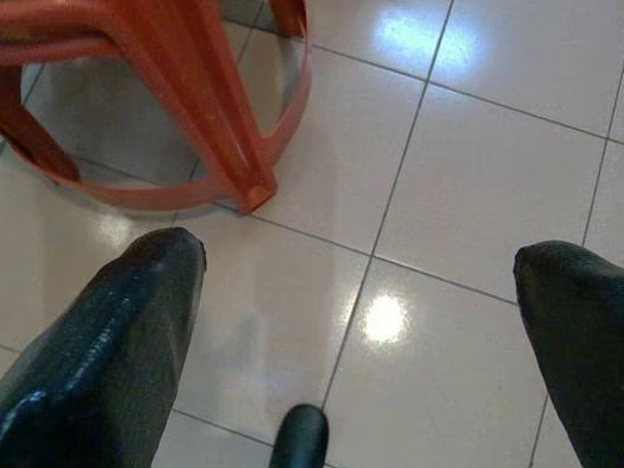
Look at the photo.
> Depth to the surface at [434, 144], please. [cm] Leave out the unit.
73.3
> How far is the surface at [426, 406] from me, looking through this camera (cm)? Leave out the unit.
66.0
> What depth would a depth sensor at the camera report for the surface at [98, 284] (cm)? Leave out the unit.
7.0
